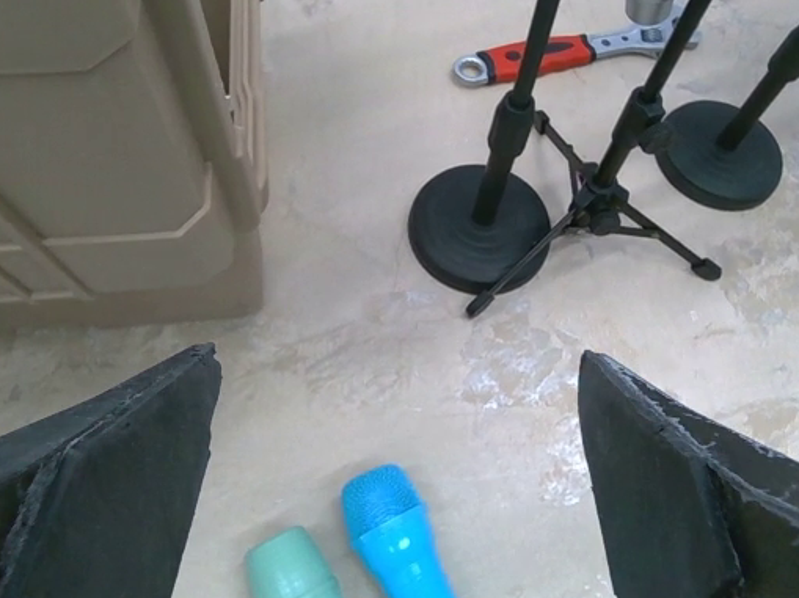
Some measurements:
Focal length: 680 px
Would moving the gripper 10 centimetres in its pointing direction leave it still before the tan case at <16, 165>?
No
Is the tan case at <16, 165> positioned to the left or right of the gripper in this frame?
Left
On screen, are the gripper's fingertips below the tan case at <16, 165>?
Yes
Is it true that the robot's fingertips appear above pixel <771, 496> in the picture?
Yes
